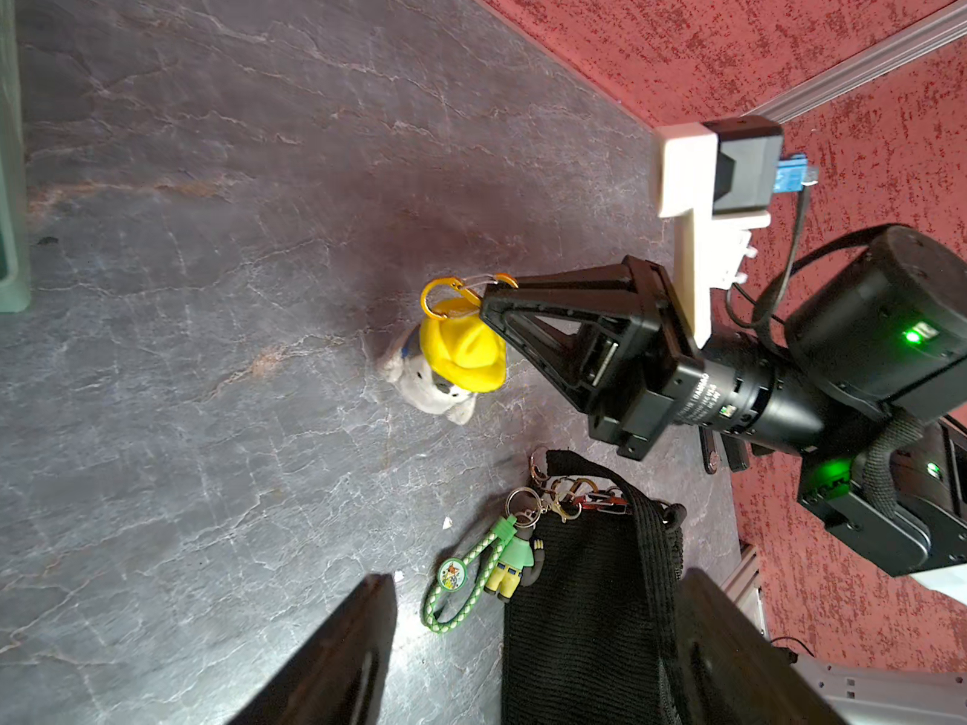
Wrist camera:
How far do you have to raise or lower the gripper, in its own frame, to point straight at the bag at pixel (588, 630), in cm? 22.4 down
Could you estimate how far the black woven strap at pixel (564, 461) is from the fingertips of the gripper, in cm? 27.1
Robot, how far forward along the gripper's pointing direction is the bag from your fingertips, in cm? 12.7
what sideways move puts the gripper in line with the bag, in cm? 4.2 right
